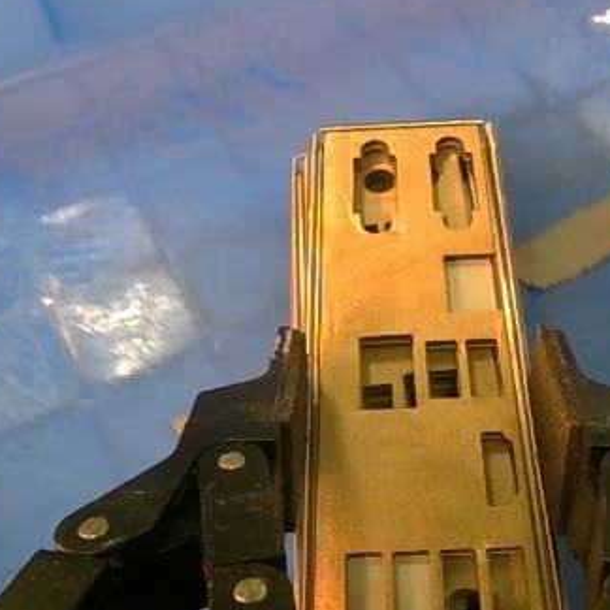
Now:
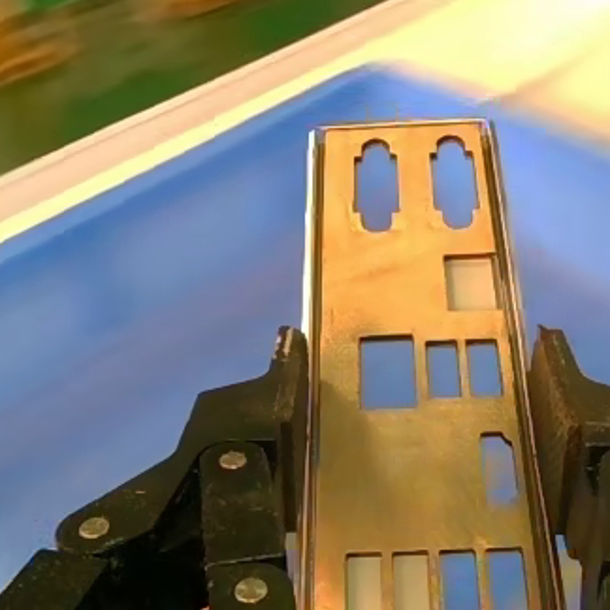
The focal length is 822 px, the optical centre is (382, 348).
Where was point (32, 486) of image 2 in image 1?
[283, 97]
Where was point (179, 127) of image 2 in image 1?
out of view
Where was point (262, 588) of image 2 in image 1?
on the gripper
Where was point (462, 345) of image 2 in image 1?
moved
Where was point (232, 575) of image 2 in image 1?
on the gripper
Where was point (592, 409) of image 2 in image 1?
on the gripper
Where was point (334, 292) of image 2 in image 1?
moved
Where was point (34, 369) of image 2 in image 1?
out of view
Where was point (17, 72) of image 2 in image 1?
out of view
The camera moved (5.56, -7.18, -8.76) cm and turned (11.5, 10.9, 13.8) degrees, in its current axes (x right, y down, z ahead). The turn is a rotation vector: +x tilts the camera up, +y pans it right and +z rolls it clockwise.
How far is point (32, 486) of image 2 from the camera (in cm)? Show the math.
Same point in image 1: (283, 97)
Lens distortion: small
With the camera's turn undone = (283, 97) rotated by (-11.5, -10.9, -13.8) degrees = (88, 310)
Disparity in y = 310 − 486 = -176 px
Pixels from centre = 310 − 348 = -38 px
Depth = (focal length × move down − pixels from centre × move ahead) / disparity = (822 × (-7.18) − (-38) × (-8.76)) / (-176) = (-5901.96 − 332.88) / (-176) = -6234.84 / (-176) = 35.4 cm
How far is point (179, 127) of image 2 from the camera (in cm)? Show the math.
Same point in image 1: out of view, so can't triangulate
Estimated depth ≈ 56.3 cm
